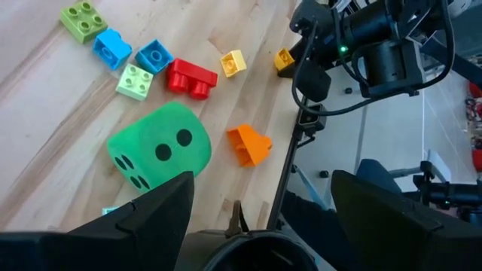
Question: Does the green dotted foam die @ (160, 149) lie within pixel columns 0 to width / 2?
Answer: yes

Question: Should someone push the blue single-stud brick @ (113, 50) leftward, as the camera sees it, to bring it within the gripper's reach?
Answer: no

